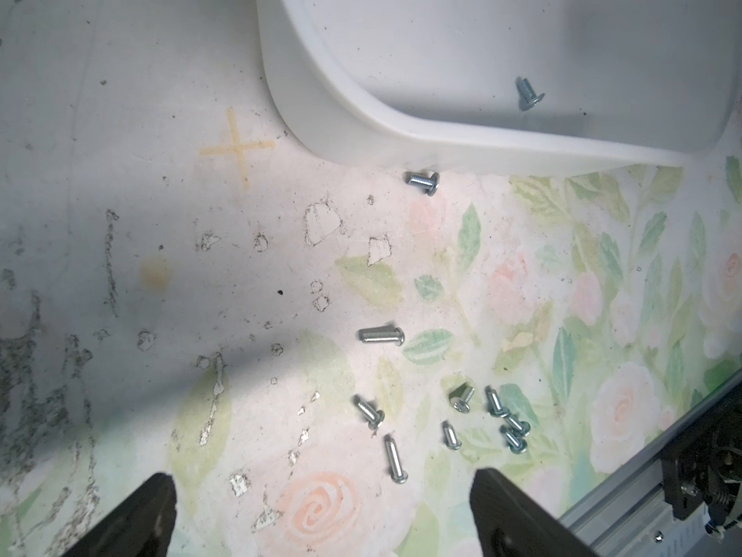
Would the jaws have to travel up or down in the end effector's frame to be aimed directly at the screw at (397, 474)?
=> down
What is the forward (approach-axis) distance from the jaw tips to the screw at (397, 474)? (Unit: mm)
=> 57
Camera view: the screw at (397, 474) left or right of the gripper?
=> right
